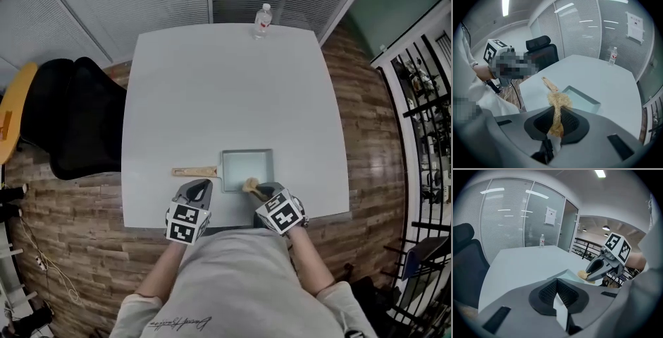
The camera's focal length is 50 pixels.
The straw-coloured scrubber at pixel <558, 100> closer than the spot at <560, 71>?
Yes.
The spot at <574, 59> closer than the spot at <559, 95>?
No.
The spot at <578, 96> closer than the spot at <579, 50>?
Yes.
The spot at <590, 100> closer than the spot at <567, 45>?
Yes.
